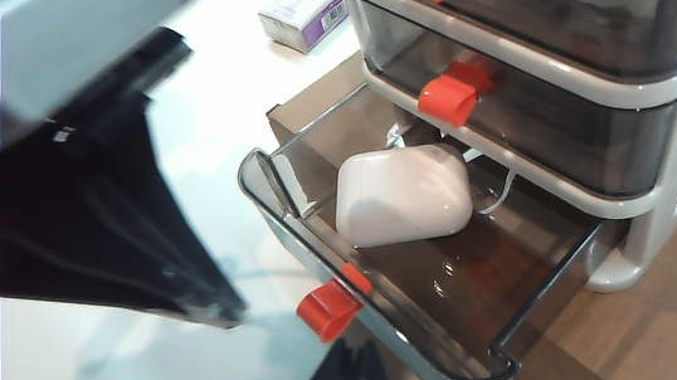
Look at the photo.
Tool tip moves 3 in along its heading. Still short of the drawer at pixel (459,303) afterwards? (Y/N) Y.
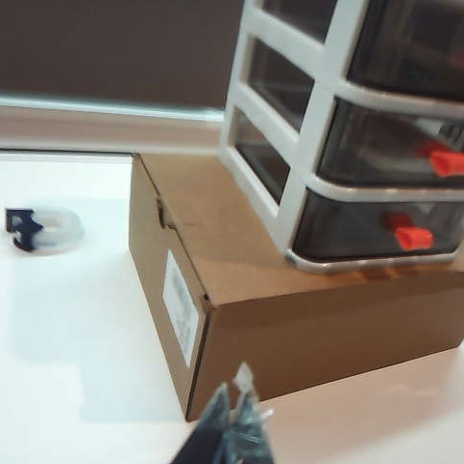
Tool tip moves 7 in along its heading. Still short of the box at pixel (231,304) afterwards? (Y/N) N.
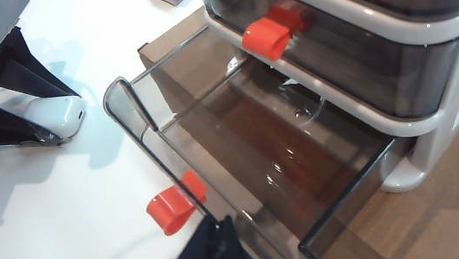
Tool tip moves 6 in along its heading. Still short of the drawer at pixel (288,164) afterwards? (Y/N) N.
